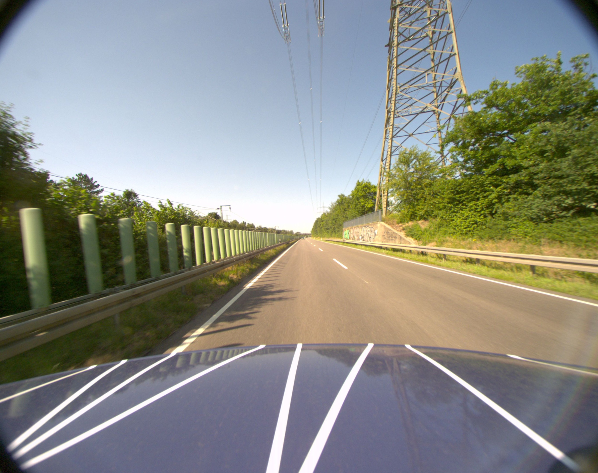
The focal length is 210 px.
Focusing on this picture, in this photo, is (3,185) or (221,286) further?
(221,286)

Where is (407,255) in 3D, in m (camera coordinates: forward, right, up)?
(14.24, 7.28, -1.11)

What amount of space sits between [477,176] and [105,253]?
18.1 meters

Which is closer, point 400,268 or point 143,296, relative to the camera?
point 143,296

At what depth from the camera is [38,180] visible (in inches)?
165

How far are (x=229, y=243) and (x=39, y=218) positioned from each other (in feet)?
17.7

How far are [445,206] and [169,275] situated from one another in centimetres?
1641

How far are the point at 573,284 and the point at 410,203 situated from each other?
1335cm

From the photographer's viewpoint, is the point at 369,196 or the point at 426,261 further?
the point at 369,196

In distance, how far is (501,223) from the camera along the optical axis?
431 inches

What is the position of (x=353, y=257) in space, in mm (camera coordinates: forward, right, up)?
(15335, 3864, -1329)

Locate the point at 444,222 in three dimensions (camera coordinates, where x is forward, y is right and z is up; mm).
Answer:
(15793, 10820, 1183)

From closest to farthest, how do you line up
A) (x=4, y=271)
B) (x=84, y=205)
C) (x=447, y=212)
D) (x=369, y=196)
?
(x=4, y=271), (x=84, y=205), (x=447, y=212), (x=369, y=196)

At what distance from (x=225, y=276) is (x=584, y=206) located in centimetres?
1391

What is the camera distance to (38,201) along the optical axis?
162 inches

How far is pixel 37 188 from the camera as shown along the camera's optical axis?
4.34 meters

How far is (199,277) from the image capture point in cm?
587

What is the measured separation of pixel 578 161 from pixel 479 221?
536 centimetres

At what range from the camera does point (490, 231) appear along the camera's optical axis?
450 inches

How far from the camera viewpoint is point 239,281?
7969 millimetres

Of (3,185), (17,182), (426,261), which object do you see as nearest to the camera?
(3,185)

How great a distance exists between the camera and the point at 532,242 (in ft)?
30.0

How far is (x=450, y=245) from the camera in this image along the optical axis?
13521 mm
